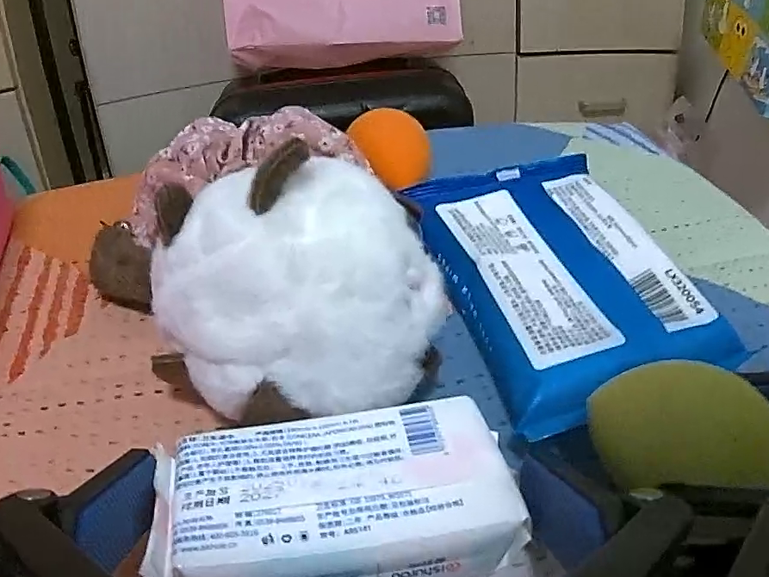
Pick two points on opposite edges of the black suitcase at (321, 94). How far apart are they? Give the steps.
Real size: about 33.3 cm
Opposite edges: (219, 95), (465, 93)
Size in pixels = sqrt((465 - 219)^2 + (95 - 93)^2) = 246 px
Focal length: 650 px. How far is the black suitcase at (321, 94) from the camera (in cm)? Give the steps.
Depth = focal length * real size / size in pixels = 650 * 33.3 / 246 = 88.0 cm
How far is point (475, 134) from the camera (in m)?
0.35
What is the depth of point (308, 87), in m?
0.82
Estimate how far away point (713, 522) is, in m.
0.09
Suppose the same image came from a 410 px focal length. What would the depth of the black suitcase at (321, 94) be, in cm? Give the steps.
Depth = focal length * real size / size in pixels = 410 * 33.3 / 246 = 55.5 cm
